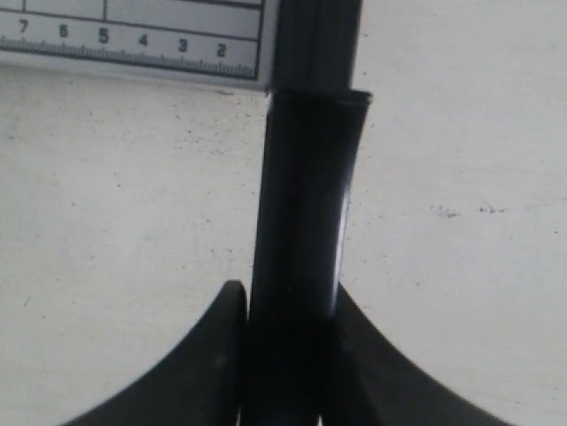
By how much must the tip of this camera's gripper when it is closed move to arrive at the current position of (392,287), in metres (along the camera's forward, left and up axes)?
(0.046, -0.042, -0.003)

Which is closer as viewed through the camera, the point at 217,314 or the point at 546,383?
the point at 217,314

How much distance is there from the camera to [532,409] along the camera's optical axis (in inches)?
6.95

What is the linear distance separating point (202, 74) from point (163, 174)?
5.3 centimetres

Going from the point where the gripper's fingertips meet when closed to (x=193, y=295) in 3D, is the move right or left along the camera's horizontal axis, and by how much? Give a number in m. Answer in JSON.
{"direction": "left", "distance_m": 0.033}

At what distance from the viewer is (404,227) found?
162 millimetres

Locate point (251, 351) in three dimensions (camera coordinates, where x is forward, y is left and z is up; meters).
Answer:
(0.082, 0.006, -0.030)

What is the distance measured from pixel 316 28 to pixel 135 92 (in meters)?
0.10

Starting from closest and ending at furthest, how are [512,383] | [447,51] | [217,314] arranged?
1. [217,314]
2. [447,51]
3. [512,383]

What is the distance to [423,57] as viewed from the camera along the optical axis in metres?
0.15

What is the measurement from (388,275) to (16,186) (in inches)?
5.46

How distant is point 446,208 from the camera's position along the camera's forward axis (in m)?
0.16

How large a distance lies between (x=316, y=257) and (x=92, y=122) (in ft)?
0.35

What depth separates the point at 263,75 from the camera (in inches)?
4.53

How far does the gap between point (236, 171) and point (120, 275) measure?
5.8cm

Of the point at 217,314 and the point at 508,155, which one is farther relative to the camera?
the point at 508,155

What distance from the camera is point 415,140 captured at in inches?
6.14

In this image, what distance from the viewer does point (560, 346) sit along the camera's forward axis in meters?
0.17

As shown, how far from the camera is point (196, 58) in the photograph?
11.4 cm

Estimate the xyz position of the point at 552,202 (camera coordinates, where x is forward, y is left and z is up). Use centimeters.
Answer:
(16.1, -9.9, -0.3)

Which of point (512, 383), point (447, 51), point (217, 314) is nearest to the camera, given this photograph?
point (217, 314)

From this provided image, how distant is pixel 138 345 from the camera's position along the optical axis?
168 mm

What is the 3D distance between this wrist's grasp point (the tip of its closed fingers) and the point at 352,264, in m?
0.05

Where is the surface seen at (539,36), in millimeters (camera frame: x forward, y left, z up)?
(150, -88, 54)

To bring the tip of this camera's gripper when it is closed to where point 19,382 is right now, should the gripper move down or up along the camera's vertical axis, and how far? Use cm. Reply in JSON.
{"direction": "down", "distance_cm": 4.1}
